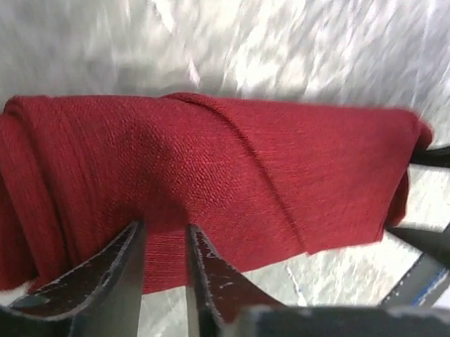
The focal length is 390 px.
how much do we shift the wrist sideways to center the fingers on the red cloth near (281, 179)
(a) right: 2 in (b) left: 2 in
(a)
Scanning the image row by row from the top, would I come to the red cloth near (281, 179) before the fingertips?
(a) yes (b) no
(a)
